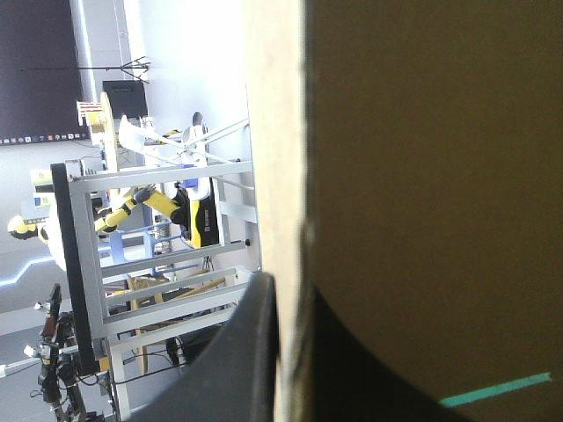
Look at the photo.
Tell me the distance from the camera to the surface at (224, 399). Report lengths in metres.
Roughly 0.06 metres.
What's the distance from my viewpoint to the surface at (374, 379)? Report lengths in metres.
It's 0.07 metres away.
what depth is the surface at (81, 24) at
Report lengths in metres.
About 3.92 metres.
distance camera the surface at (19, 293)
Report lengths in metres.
About 3.95 metres from the camera.
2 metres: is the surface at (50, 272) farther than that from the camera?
yep
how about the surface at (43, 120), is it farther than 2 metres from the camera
yep
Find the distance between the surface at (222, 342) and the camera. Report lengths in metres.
I'd estimate 0.08 metres.
